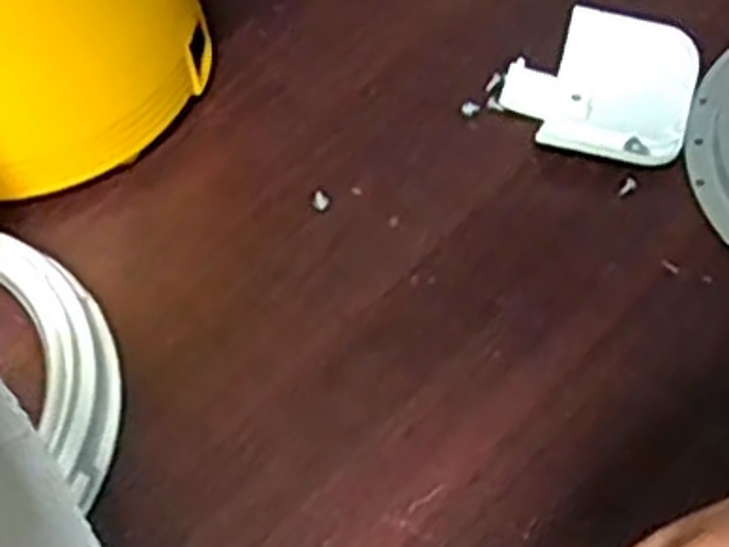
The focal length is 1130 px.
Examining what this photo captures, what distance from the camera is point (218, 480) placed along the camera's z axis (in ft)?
1.323

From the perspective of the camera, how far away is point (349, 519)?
15.25 inches

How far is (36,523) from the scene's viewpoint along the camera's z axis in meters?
0.345

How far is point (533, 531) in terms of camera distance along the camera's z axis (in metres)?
0.373

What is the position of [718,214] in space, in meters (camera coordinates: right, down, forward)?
(0.142, -0.024, 0.441)

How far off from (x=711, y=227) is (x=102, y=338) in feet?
0.790

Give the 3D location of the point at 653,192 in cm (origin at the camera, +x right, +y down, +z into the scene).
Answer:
(11.7, -3.3, 45.1)

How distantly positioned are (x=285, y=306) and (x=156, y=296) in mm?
54

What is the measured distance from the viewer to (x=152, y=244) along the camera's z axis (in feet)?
1.582

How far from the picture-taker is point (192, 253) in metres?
0.477

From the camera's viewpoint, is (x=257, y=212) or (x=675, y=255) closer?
(x=675, y=255)

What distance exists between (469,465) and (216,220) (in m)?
0.163

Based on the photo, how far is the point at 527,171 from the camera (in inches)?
18.45

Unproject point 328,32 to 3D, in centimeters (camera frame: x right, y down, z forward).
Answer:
(-1.6, -11.3, 54.8)

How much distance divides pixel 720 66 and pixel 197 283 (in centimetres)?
24.2

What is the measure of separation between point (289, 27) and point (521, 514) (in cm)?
28.4

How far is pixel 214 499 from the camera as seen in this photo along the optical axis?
1.310 ft

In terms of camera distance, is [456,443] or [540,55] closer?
[456,443]

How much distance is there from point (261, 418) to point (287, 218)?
0.100 m

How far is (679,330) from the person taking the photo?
41.6 cm

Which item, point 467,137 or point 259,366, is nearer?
point 259,366
